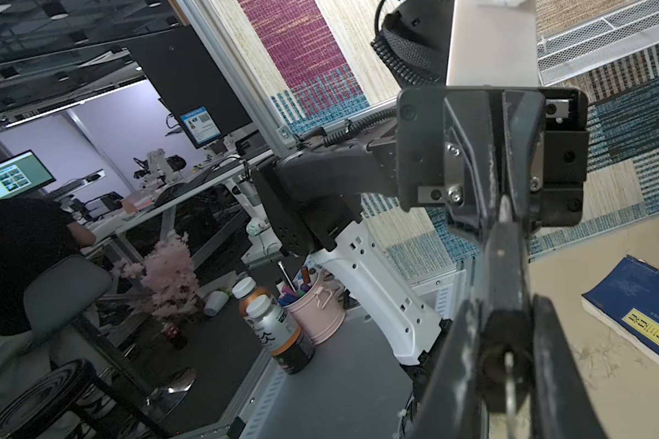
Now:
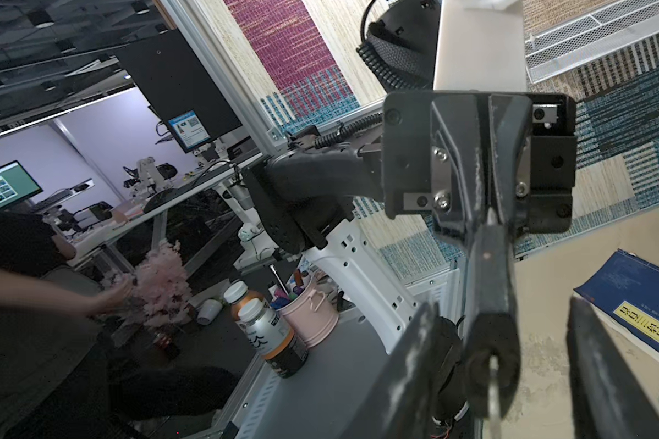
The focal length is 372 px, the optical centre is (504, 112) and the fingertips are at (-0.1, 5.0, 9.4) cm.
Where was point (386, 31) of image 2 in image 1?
[402, 24]
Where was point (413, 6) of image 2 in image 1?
out of view
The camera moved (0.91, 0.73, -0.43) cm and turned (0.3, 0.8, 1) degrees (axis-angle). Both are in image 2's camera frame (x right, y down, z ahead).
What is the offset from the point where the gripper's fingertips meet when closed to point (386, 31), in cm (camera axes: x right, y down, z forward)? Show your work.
Match in image 1: (402, 24)
Lens distortion: small
With the camera's turn undone = (402, 24) rotated by (-0.3, -0.8, -1) degrees = (395, 28)
Disparity in x = 395 − 386 = 9 px, too small to triangulate
Depth by eye ≈ 25.7 cm
Right of the camera ≈ -8.2 cm
Down from the camera ≈ -5.2 cm
Offset = (right, down, depth) − fingertips = (-8.2, -5.2, 25.7) − (-0.1, 5.0, 9.4) = (-8.1, -10.2, 16.3) cm
Between the fingers? no
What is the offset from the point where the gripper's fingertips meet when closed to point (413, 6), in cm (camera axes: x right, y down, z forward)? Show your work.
Match in image 1: out of view, so can't triangulate
Depth by eye ≈ 26.0 cm
Right of the camera ≈ -6.4 cm
Down from the camera ≈ -6.9 cm
Offset = (right, down, depth) − fingertips = (-6.4, -6.9, 26.0) − (-0.1, 5.0, 9.4) = (-6.3, -11.9, 16.6) cm
Between the fingers? no
